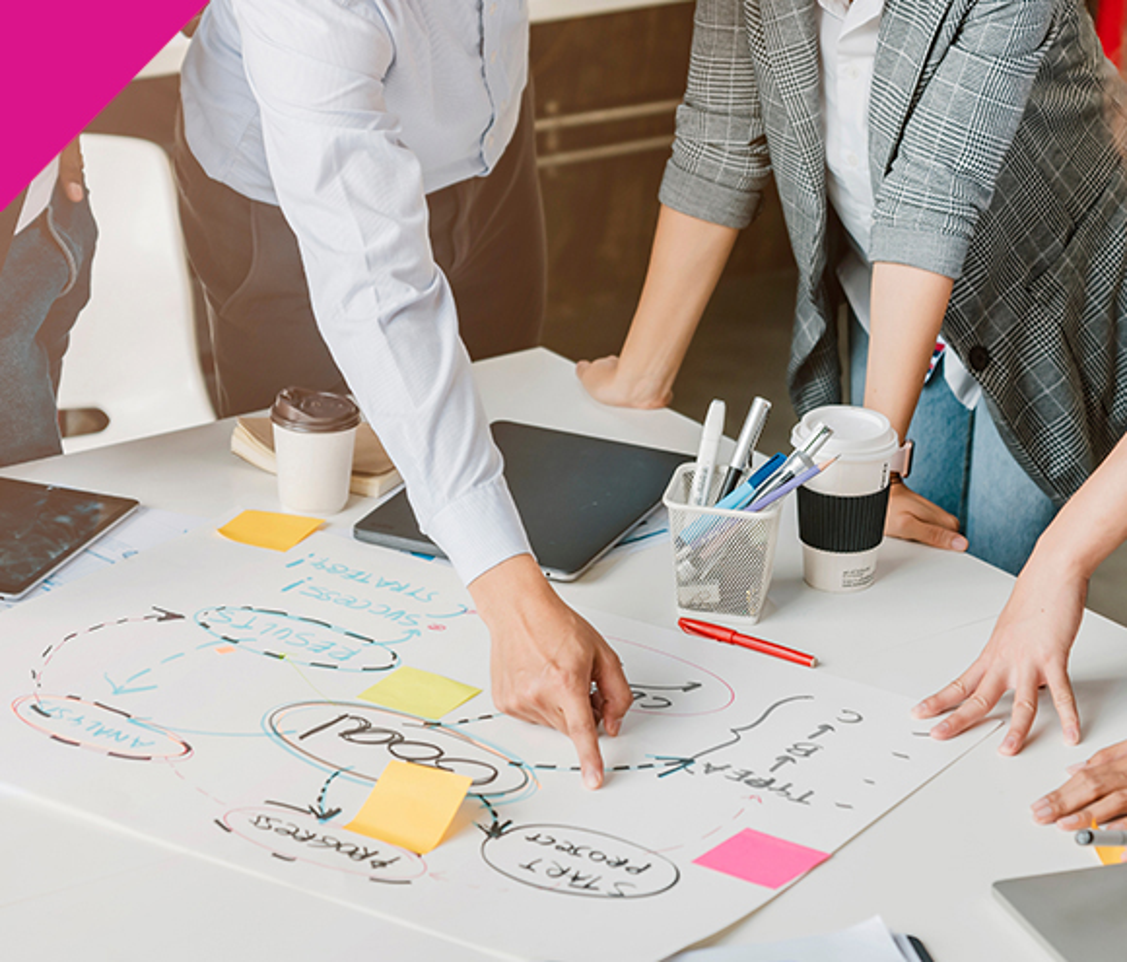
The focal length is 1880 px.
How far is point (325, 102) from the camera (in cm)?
139.6
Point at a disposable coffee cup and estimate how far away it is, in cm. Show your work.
Position in the image: (848, 496)
Edge pixels: (836, 591), (859, 409)
Span in pixels = sqrt((859 - 836)**2 + (591 - 409)**2) = 183 px
True span ~ 14.6 cm
Depth = focal length * true span / span in pixels = 1880 * 14.6 / 183 = 150.0 cm
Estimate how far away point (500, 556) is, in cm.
138.0
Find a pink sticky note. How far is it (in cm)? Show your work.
Position in the image: (762, 859)
Edge pixels: (696, 859), (822, 861)
Span in pixels = sqrt((822 - 696)**2 + (861 - 859)**2) = 126 px
True span ~ 8.1 cm
Depth = focal length * true span / span in pixels = 1880 * 8.1 / 126 = 120.9 cm
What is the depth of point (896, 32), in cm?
165.8
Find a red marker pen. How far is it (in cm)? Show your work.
Position in the image: (745, 642)
Edge pixels: (677, 622), (817, 663)
Span in pixels = sqrt((817 - 677)**2 + (663 - 622)**2) = 146 px
True span ~ 11.2 cm
Depth = focal length * true span / span in pixels = 1880 * 11.2 / 146 = 144.2 cm
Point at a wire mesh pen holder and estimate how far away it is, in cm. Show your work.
Position in the image: (719, 552)
Edge pixels: (684, 465), (749, 622)
Span in pixels = sqrt((749 - 684)**2 + (622 - 465)**2) = 170 px
True span ~ 13.2 cm
Depth = focal length * true span / span in pixels = 1880 * 13.2 / 170 = 146.0 cm
